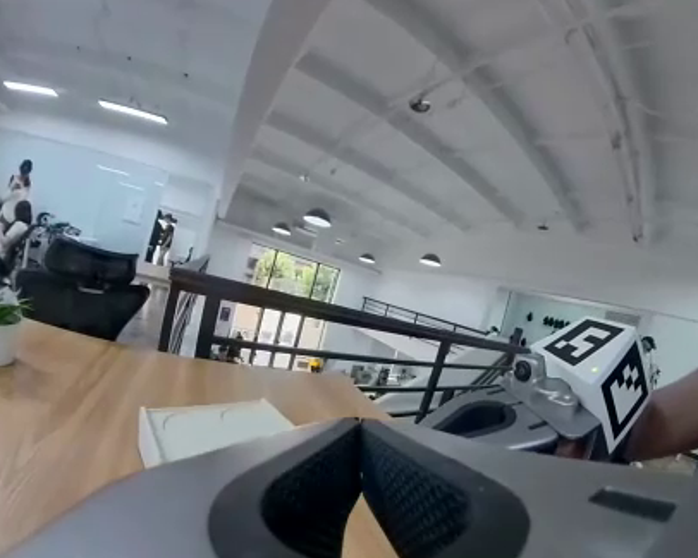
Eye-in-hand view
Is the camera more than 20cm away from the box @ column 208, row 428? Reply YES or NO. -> YES
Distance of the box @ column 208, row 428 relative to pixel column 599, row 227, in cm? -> The distance is about 645.8cm.
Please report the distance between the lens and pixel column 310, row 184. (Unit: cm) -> Roughly 608.9cm.
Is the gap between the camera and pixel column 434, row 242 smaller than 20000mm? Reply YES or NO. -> YES
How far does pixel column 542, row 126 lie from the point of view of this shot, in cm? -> About 260.1cm from the camera.
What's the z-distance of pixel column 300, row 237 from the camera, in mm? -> Estimated at 6518mm.
